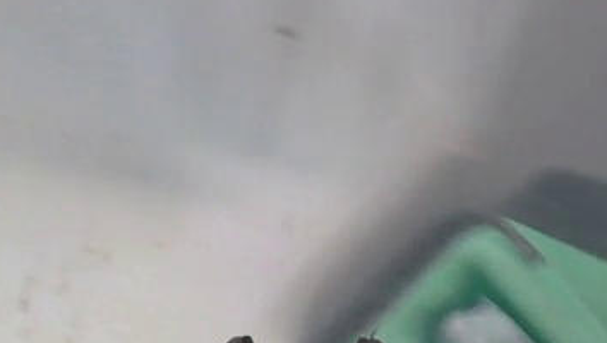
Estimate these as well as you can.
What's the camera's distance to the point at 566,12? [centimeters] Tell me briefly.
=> From where the picture was taken, the point at 566,12 is about 18.8 centimeters away.
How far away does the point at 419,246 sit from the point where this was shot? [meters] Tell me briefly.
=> The range from the camera to the point at 419,246 is 0.192 meters.
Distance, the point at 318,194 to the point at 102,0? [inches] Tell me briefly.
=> The Euclidean distance from the point at 318,194 to the point at 102,0 measures 2.6 inches.
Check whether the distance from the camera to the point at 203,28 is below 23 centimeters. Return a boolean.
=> True
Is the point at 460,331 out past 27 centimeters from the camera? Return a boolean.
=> False
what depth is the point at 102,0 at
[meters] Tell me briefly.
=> Relative to the camera, the point at 102,0 sits at a depth of 0.168 meters.
